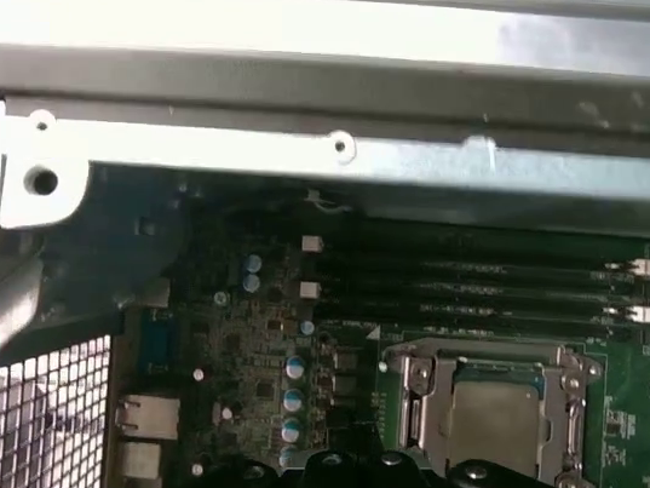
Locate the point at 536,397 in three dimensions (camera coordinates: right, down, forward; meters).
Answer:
(0.096, 0.069, 0.217)

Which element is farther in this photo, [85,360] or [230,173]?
[85,360]

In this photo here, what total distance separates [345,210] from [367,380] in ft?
0.261

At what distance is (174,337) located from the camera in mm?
222

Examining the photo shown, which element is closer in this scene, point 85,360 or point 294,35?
point 85,360

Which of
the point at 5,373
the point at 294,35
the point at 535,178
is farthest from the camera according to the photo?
the point at 294,35

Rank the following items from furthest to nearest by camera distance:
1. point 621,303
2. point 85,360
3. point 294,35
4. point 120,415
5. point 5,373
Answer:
1. point 294,35
2. point 621,303
3. point 120,415
4. point 85,360
5. point 5,373

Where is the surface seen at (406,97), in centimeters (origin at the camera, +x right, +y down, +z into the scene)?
(1.3, -2.4, 7.8)

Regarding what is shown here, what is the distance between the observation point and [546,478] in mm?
217

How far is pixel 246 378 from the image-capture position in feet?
0.735

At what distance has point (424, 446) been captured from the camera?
217 millimetres

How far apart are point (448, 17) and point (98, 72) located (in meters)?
0.224

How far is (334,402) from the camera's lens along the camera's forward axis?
0.724ft

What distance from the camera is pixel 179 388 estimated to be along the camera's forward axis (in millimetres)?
208

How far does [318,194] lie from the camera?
0.193 m

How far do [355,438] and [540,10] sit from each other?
24.7cm

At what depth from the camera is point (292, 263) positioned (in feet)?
0.737

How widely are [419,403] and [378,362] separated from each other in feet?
0.084

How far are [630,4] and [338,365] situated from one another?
24.5 cm

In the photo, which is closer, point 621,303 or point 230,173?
point 230,173

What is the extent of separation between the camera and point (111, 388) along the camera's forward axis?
0.620 ft

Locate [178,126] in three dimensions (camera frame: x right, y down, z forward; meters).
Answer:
(-0.024, -0.020, 0.079)

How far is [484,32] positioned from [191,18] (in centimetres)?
15.6
